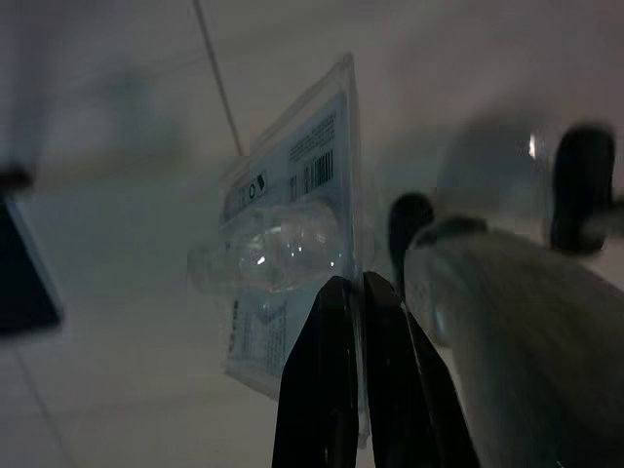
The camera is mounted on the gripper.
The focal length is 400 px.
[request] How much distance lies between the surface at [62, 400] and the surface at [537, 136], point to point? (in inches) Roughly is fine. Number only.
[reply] 41
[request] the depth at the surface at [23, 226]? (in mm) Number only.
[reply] 703
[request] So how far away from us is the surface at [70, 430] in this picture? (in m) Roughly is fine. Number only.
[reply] 0.86
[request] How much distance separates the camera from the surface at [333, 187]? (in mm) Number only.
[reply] 143
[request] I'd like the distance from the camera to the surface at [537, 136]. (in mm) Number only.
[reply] 614
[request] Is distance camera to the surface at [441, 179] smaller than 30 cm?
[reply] No
